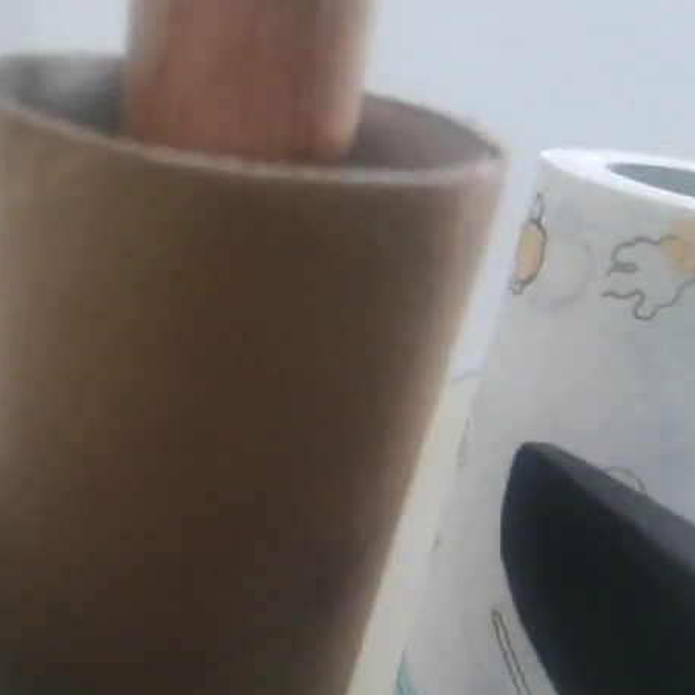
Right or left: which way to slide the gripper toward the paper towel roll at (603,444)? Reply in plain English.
From what I can see, right.
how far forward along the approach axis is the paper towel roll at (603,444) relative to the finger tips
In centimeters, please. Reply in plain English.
Looks like 5.4 centimeters.
